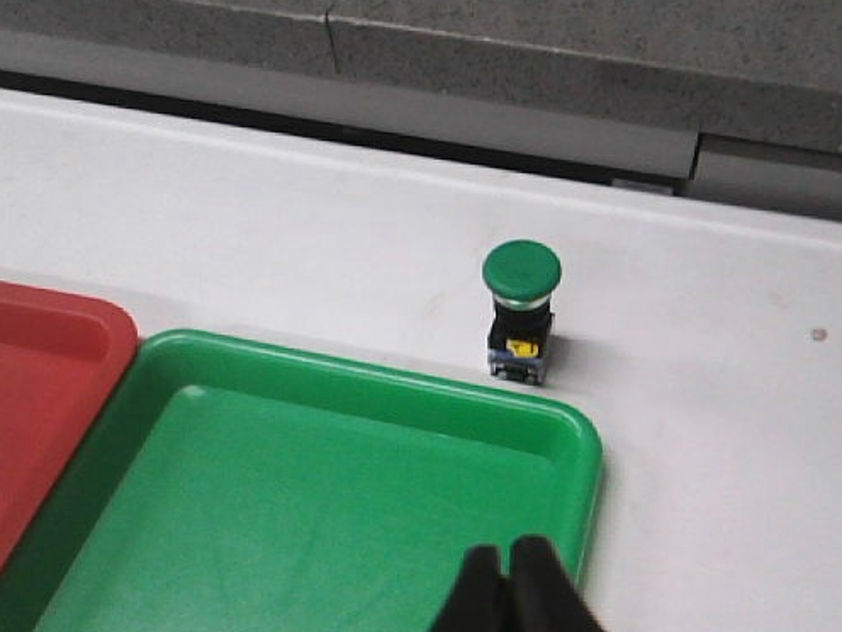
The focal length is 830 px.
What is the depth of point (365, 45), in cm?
49.6
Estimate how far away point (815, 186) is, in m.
0.51
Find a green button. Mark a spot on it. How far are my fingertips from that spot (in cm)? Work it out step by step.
Where the fingertips would meet: pixel (522, 607), depth ≈ 11.7 cm
Green button: pixel (523, 270), depth ≈ 40.0 cm
Forward = object depth − fingertip depth = 40.0 − 11.7 = 28.3 cm
Right of the fingertips ≈ 0.8 cm
Down from the fingertips ≈ -8.3 cm
Total distance = √(forward² + right² + down²) = √(28.3² + 0.8² + (-8.3)²) = 29.5 cm
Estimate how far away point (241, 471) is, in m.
0.42
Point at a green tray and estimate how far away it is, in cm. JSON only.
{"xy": [255, 532], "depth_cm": 40.6}
